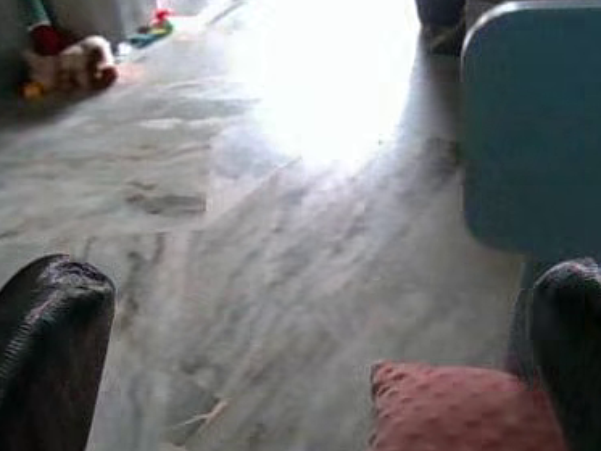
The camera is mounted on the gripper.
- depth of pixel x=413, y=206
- Its depth is about 1.260 metres.
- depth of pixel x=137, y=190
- Its depth is about 1.364 metres.
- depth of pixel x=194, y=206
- Its depth is about 1.308 metres.
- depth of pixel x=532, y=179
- Its depth is about 0.472 metres.
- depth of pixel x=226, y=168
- Its depth is about 1.401 metres.
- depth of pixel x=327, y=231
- Its depth is about 1.225 metres.
